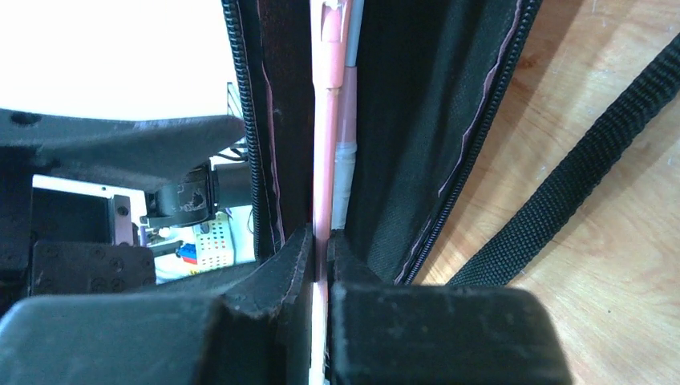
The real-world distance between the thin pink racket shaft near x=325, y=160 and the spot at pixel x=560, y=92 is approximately 81 mm.
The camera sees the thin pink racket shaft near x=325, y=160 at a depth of 110 mm.
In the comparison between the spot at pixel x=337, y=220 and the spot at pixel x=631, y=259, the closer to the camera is the spot at pixel x=631, y=259.
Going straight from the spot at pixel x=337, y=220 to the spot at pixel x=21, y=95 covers 697 mm.
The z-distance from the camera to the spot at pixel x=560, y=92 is 113 mm.
